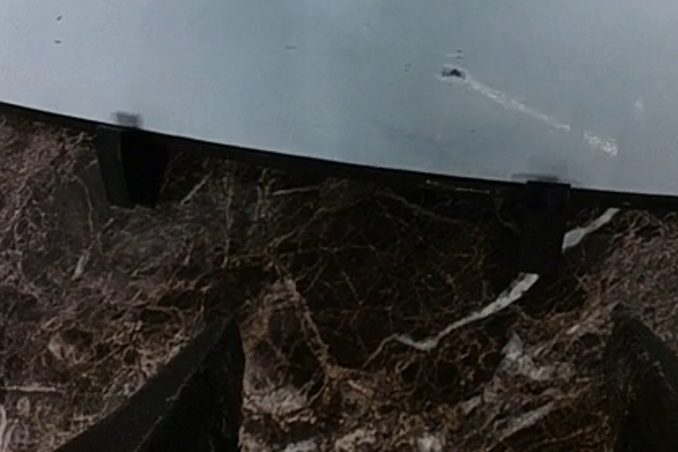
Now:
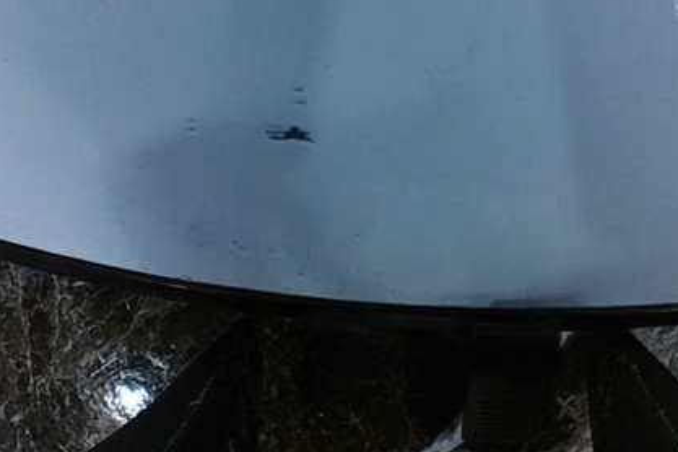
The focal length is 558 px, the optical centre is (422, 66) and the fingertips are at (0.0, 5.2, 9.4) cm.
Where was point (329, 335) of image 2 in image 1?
[440, 224]
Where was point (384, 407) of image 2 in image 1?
[469, 272]
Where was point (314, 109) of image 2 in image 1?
[465, 60]
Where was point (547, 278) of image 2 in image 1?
[561, 167]
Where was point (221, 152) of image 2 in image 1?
[413, 87]
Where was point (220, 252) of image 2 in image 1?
[402, 142]
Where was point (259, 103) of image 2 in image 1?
[439, 56]
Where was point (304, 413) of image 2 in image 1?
[419, 275]
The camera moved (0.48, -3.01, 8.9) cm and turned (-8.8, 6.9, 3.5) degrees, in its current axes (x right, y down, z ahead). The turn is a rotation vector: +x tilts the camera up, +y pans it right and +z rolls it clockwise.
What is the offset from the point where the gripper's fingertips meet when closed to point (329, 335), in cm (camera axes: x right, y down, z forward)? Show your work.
Same point in image 1: (440, 224)
Lens distortion: too large to triangulate
Depth by eye ~ 10.6 cm
Right of the camera ~ -1.9 cm
Down from the camera ~ 5.6 cm
From the fingertips = (right, down, depth) - fingertips = (-1.9, 5.6, 10.6) - (0.0, 5.2, 9.4) = (-1.9, 0.4, 1.2) cm
Between the fingers? maybe
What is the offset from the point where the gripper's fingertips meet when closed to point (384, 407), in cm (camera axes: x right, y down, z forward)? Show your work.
Same point in image 1: (469, 272)
Lens distortion: too large to triangulate
Depth by eye ~ 10.2 cm
Right of the camera ~ -0.8 cm
Down from the camera ~ 7.2 cm
From the fingertips = (right, down, depth) - fingertips = (-0.8, 7.2, 10.2) - (0.0, 5.2, 9.4) = (-0.8, 2.0, 0.8) cm
Between the fingers? no
